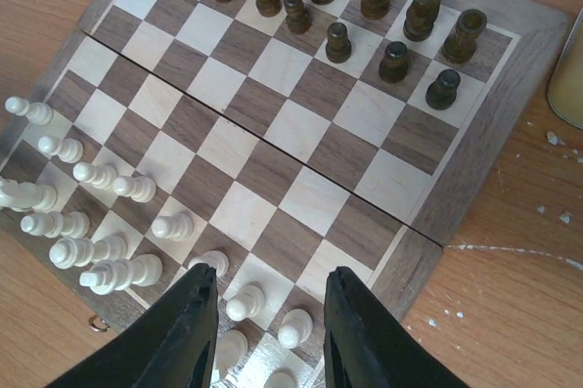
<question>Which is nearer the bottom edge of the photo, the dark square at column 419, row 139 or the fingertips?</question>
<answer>the fingertips</answer>
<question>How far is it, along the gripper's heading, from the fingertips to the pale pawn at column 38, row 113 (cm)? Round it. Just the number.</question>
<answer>17</answer>
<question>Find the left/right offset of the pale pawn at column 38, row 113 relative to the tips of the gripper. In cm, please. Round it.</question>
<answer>left: 16</answer>
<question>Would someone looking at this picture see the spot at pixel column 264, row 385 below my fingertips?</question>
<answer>yes</answer>
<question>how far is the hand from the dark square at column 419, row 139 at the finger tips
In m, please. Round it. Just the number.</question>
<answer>0.14</answer>
